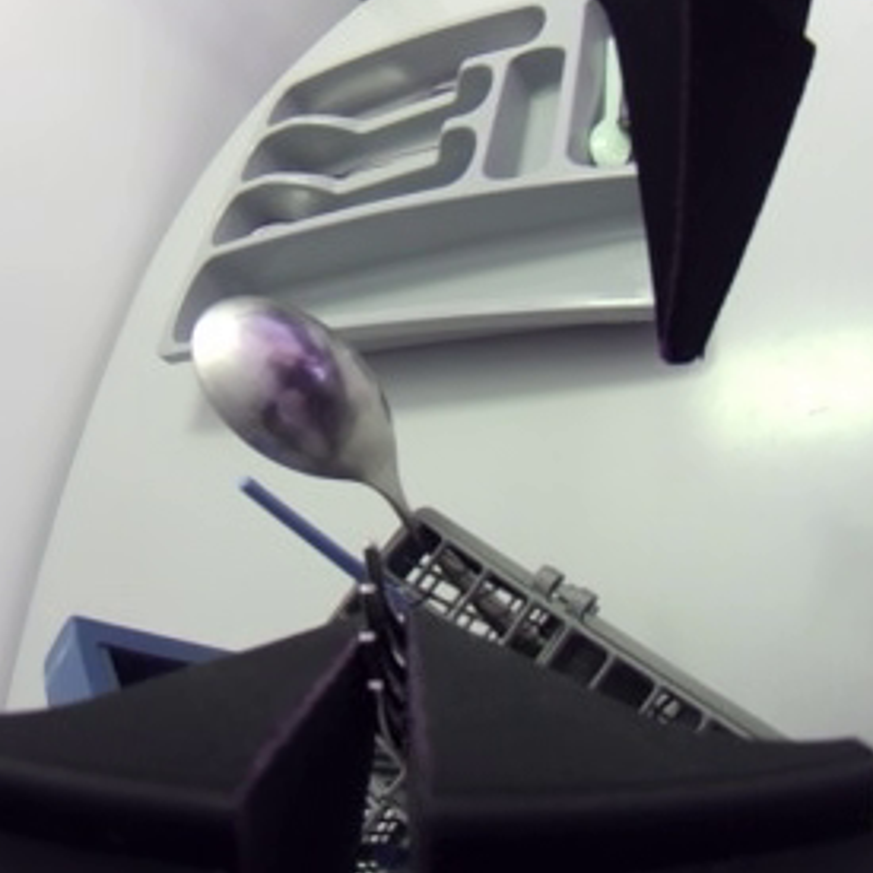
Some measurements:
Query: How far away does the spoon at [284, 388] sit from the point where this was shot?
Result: The distance from the camera to the spoon at [284, 388] is 17.9 cm.
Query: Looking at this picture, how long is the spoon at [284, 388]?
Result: Measured end to end, the spoon at [284, 388] is approximately 6.9 cm.
